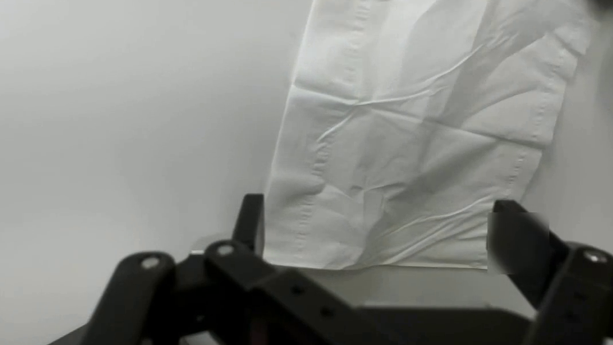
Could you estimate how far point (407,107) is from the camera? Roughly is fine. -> It's 0.27 meters away.
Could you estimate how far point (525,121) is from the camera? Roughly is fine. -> It's 0.32 meters away.
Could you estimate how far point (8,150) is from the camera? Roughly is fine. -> It's 0.19 meters away.
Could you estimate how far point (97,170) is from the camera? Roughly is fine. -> It's 0.21 meters away.
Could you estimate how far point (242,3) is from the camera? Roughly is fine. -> It's 0.21 meters away.
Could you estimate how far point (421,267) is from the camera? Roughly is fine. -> It's 0.33 meters away.
